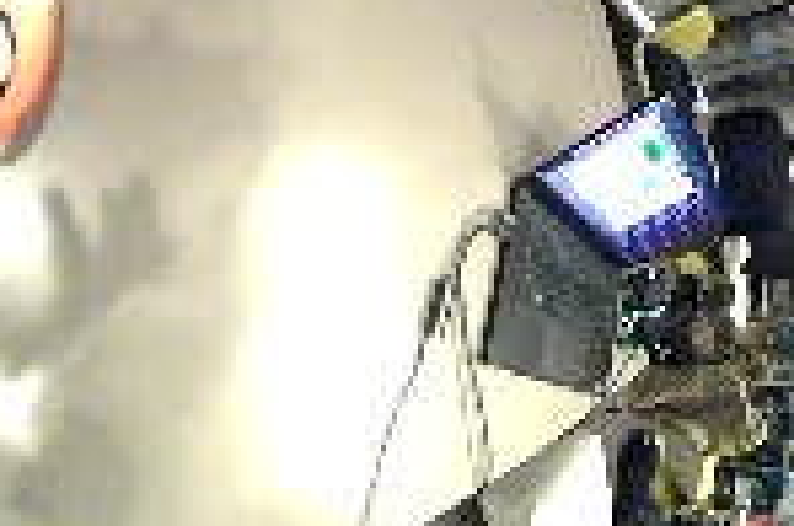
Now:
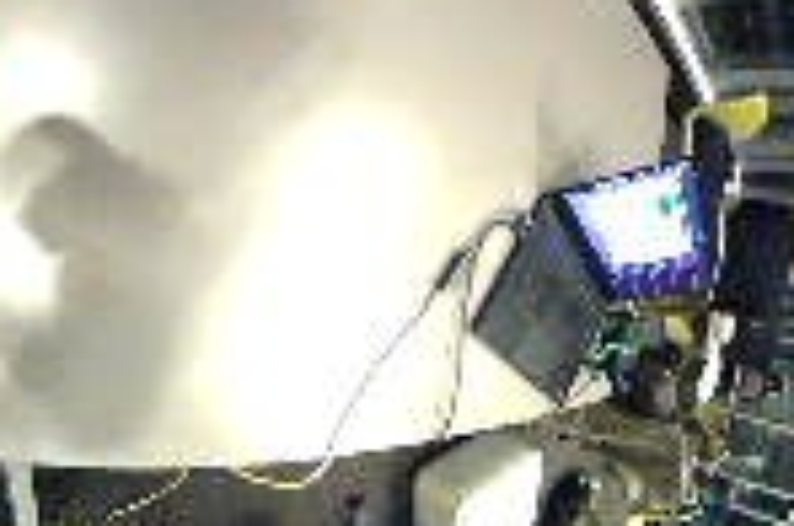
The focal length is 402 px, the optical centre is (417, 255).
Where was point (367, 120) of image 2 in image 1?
[281, 171]
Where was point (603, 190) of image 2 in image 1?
[581, 157]
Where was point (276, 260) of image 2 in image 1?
[224, 371]
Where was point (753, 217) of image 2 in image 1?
[740, 132]
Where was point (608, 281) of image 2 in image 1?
[615, 251]
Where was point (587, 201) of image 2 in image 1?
[567, 173]
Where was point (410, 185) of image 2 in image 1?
[357, 227]
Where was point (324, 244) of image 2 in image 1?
[276, 332]
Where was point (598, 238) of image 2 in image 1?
[590, 209]
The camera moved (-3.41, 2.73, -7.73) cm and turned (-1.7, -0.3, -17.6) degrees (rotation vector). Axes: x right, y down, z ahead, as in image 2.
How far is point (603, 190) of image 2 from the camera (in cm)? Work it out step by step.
Match in image 1: (581, 157)
Lens distortion: too large to triangulate
Depth by eye ≈ 56.9 cm
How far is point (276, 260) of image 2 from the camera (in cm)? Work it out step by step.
Match in image 1: (224, 371)
Lens distortion: too large to triangulate
Depth by eye ≈ 36.7 cm
